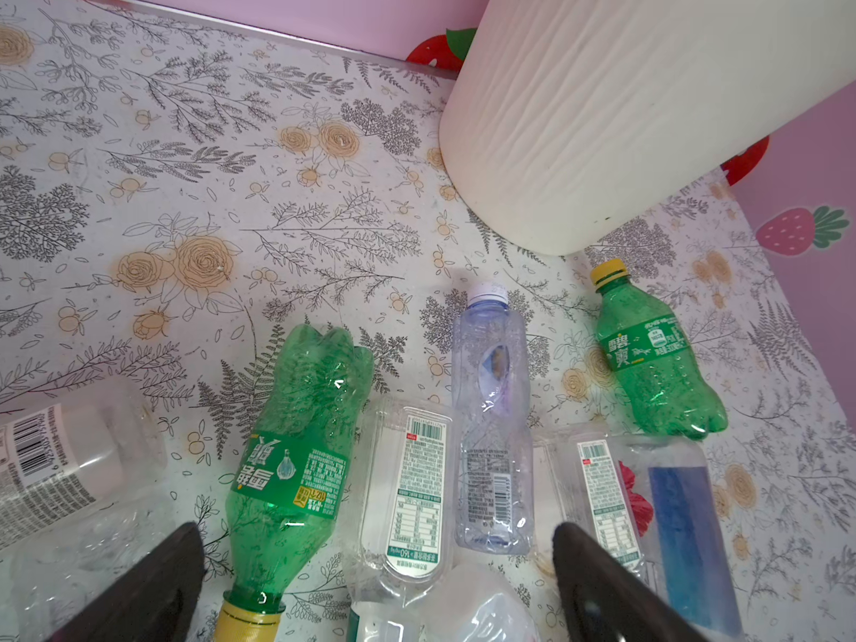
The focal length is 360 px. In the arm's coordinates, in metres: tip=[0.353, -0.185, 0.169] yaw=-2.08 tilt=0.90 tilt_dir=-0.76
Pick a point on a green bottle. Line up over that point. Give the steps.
Green bottle: at (290, 478)
Where the gripper would land: (319, 522)
Gap right in the image: about -0.017 m
Gap up in the image: about 0.019 m
Image right, in the arm's axes = (cos(yaw), sin(yaw)) = (cos(-2.08), sin(-2.08)) = (-0.487, -0.873)
Image up, in the arm's axes = (-sin(yaw), cos(yaw)) = (0.873, -0.487)
Move = gap right * image right + gap up * image up = -0.017 * (-0.487, -0.873) + 0.019 * (0.873, -0.487) = (0.025, 0.006) m
Target = tip + move = (0.353, -0.185) + (0.025, 0.006) = (0.378, -0.179) m
Distance to move = sqrt(0.025^2 + 0.006^2) = 0.026 m
Lined up to begin with (within 0.02 m)? 0.026 >= 0.02, so no
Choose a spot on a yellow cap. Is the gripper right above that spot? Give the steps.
Yellow cap: at (254, 623)
Where the gripper would land: (319, 522)
Gap right in the image: about -0.026 m
Gap up in the image: about -0.041 m
Image right, in the arm's axes = (cos(yaw), sin(yaw)) = (cos(-2.08), sin(-2.08)) = (-0.487, -0.873)
Image up, in the arm's axes = (-sin(yaw), cos(yaw)) = (0.873, -0.487)
Move = gap right * image right + gap up * image up = -0.026 * (-0.487, -0.873) + (-0.041) * (0.873, -0.487) = (-0.023, 0.043) m
Target = tip + move = (0.353, -0.185) + (-0.023, 0.043) = (0.330, -0.142) m
Distance to move = sqrt((-0.023)^2 + 0.043^2) = 0.049 m
Lined up (within 0.02 m)? 0.049 >= 0.02, so no
